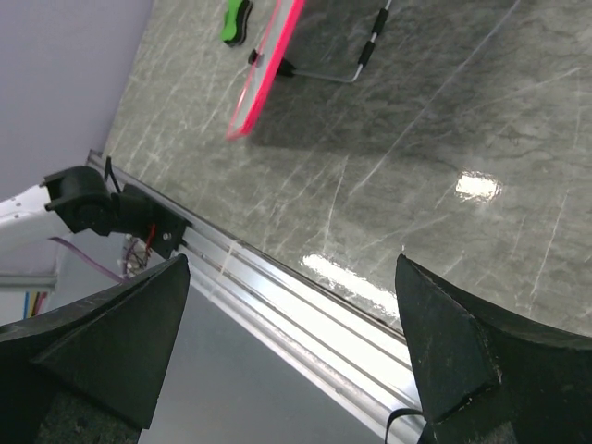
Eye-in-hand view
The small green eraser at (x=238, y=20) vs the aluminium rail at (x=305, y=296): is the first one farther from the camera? yes
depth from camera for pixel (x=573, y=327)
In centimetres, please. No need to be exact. approximately 27 cm
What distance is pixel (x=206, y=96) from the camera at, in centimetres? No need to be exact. approximately 58 cm
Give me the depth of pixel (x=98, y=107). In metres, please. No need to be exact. approximately 0.76 m
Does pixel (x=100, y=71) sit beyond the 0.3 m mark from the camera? yes
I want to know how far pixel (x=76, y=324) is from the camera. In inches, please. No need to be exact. approximately 3 in
